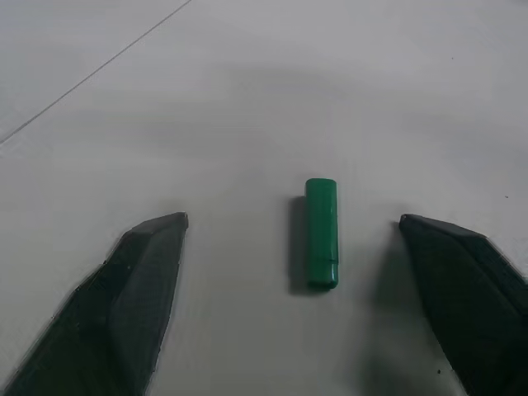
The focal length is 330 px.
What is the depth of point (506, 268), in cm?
6.4
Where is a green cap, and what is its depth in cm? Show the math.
Position in the image: (322, 190)
Endpoints: (321, 178), (323, 287)
Span in the image = sqrt((323 - 321)**2 + (287 - 178)**2) = 109 px
Real span ~ 3.1 cm
Distance from the camera = focal length * real span / span in the image = 330 * 3.1 / 109 = 9.4 cm
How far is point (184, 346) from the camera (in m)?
0.081
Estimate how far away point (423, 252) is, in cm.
8.4
